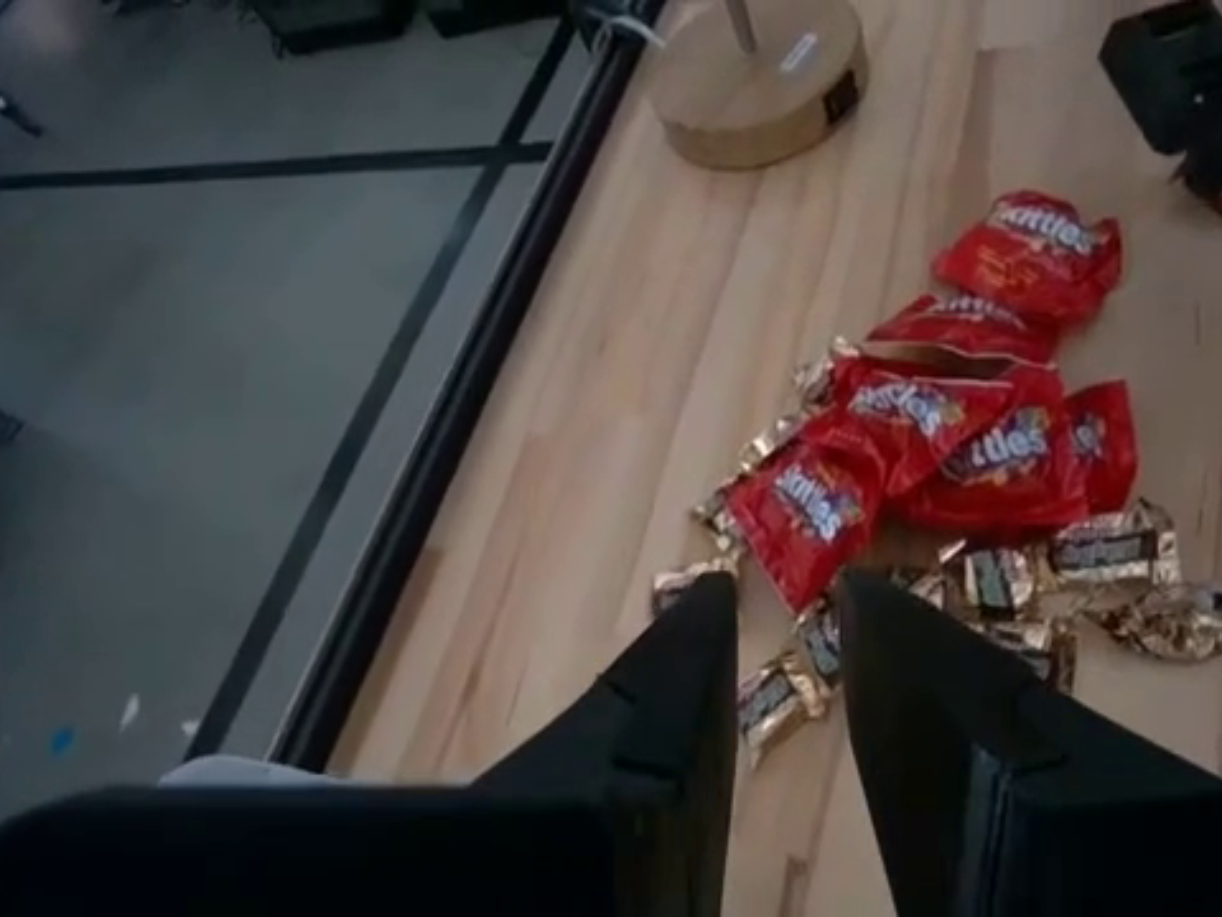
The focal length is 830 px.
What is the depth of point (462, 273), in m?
1.92
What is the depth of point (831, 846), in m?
0.32
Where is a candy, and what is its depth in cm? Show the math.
Location: (1032, 258)
Edges: (976, 225), (1112, 289)
Size in pixels = √((1112 − 976)² + (289 − 225)²) = 150 px
Actual size ≈ 7.3 cm
Depth = focal length × actual size / size in pixels = 830 × 7.3 / 150 = 40.4 cm
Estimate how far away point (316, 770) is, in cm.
40.7
